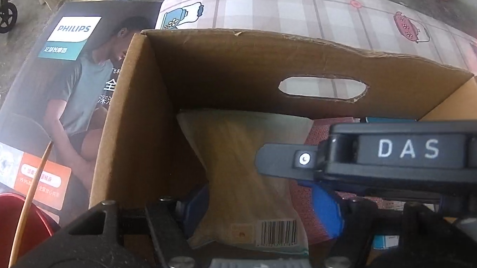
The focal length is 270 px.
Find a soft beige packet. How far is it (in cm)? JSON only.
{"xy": [247, 166], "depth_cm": 20.3}
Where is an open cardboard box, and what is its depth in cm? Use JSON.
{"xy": [222, 68], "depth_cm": 19.5}
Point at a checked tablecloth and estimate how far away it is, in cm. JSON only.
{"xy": [293, 1], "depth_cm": 37.9}
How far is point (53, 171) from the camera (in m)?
0.260
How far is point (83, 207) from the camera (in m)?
0.250
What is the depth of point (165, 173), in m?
0.207
